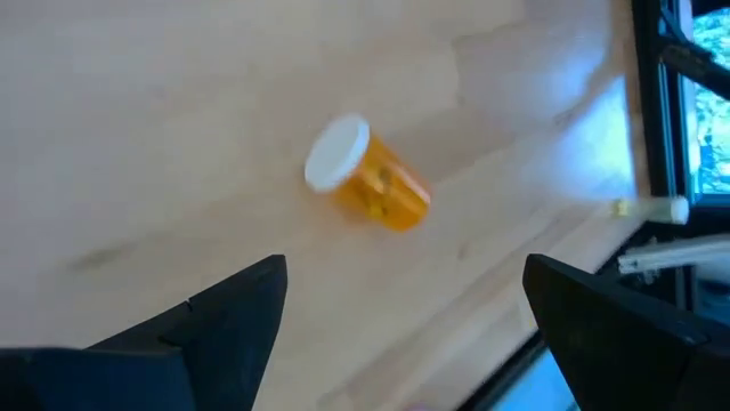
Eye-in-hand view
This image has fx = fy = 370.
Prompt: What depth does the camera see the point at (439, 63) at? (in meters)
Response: 0.268 m.

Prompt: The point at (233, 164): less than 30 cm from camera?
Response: Yes.

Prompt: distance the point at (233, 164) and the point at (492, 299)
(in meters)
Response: 0.244 m.

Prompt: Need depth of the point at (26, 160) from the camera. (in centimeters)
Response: 15.1 cm.

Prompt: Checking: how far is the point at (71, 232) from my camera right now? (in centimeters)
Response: 16.0 cm.

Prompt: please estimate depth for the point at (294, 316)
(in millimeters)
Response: 222 mm.

